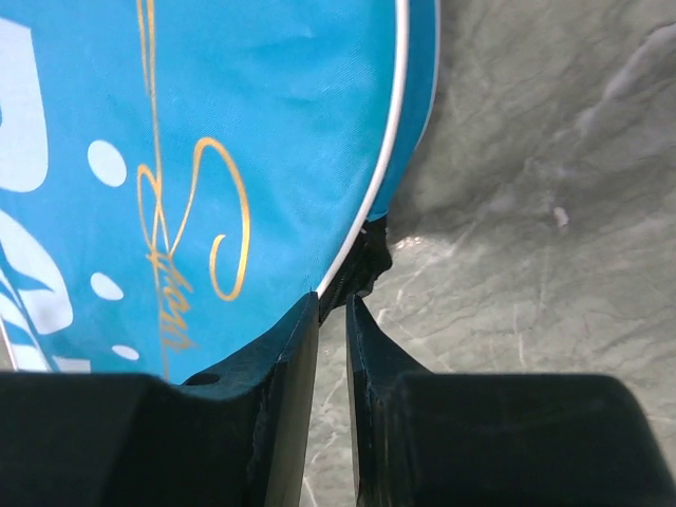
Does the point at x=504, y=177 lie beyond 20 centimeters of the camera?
no
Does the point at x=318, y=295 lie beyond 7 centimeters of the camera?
yes
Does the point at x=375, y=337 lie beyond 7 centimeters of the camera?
yes
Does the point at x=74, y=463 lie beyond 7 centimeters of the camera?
no
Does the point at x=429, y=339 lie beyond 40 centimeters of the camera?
no
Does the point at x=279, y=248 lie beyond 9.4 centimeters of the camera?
yes
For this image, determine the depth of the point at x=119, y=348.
approx. 23.4 centimeters
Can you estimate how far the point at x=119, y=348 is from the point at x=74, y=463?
approx. 23.5 centimeters
